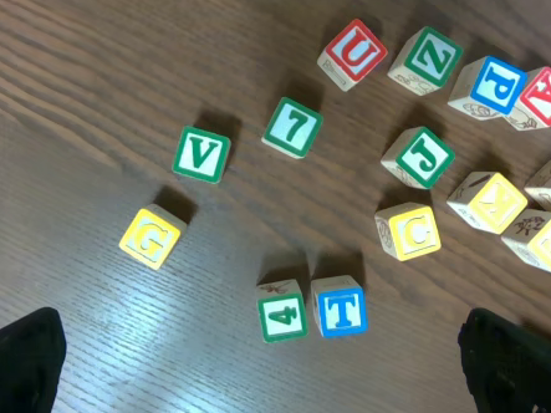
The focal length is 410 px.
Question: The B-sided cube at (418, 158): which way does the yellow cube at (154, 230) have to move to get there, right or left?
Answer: Right.

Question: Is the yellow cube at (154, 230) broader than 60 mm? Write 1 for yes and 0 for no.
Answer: 0

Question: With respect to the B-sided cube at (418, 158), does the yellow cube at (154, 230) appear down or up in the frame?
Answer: Down.

